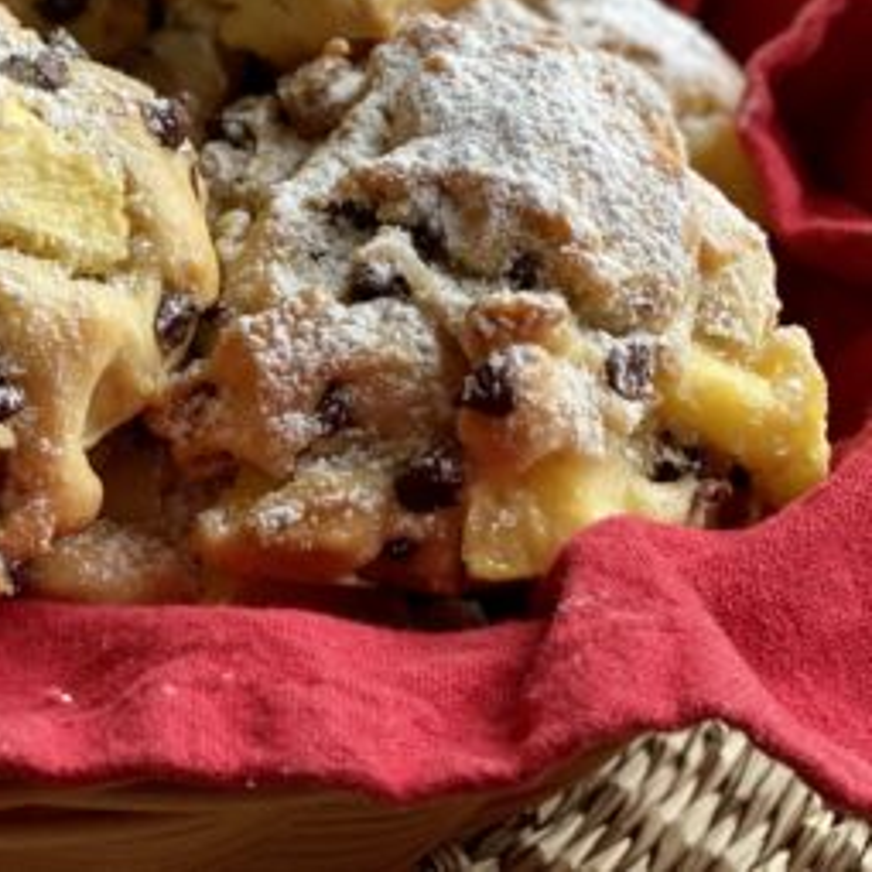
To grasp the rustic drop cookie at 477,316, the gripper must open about 6 cm.
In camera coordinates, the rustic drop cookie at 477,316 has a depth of 37 cm.
